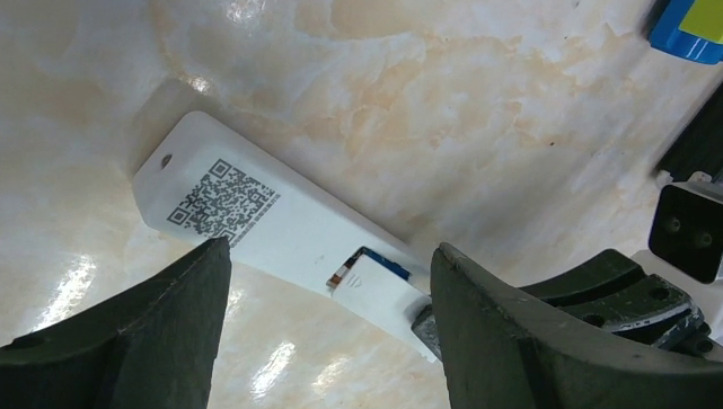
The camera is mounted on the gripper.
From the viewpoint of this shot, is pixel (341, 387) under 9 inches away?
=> No
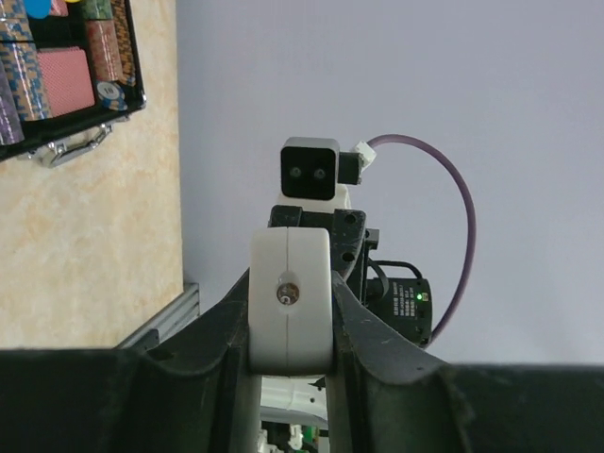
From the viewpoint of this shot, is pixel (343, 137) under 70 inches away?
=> Yes
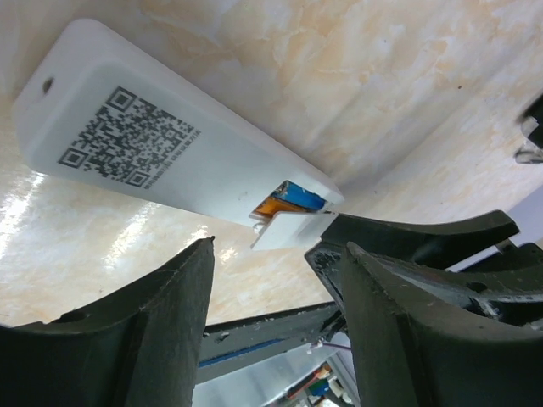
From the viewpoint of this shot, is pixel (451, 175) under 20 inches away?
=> Yes
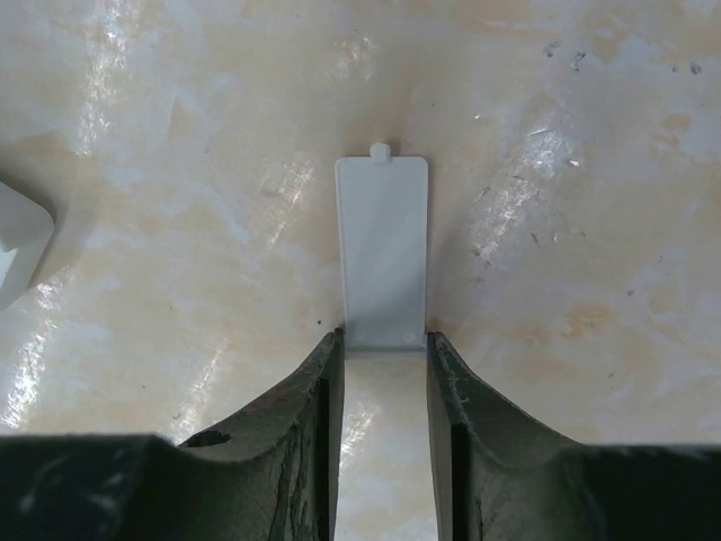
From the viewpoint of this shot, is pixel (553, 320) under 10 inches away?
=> Yes
